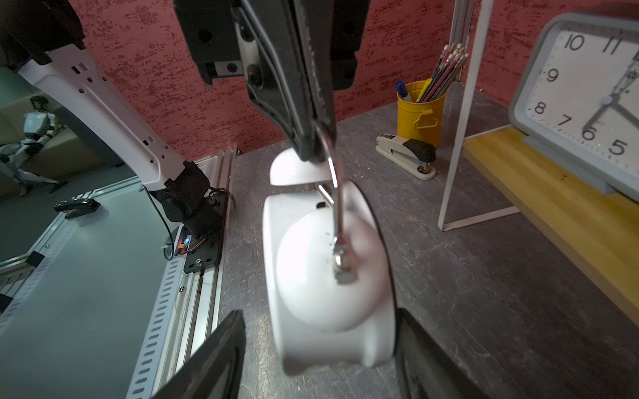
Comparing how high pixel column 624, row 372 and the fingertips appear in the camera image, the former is lower.
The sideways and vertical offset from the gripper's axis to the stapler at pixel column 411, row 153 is 19.0 centimetres right and 4.3 centimetres down.
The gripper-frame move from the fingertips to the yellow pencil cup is 19.9 centimetres right, 2.2 centimetres up and 40.3 centimetres forward.
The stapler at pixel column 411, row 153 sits 42.7 centimetres from the gripper's fingertips.
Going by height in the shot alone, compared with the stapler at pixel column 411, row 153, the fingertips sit lower.
